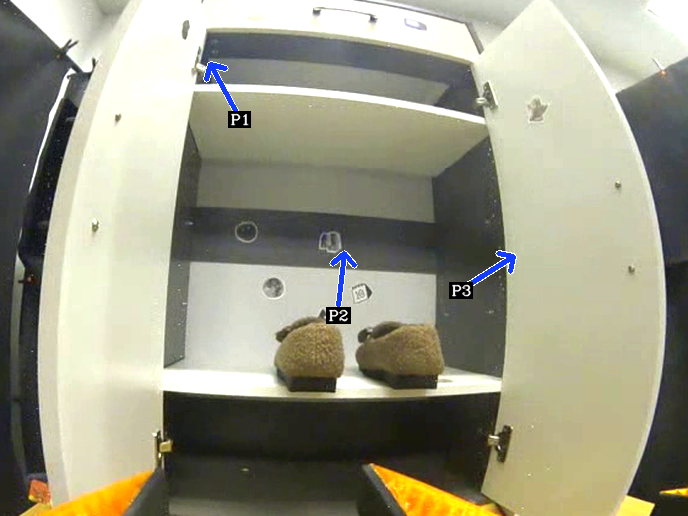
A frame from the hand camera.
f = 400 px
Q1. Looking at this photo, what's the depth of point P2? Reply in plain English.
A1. Roughly 765 millimeters.

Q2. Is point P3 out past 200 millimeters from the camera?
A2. Yes

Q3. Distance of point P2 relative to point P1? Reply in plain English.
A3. Roughly 483 millimeters in a straight line.

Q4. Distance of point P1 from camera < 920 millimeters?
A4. Yes

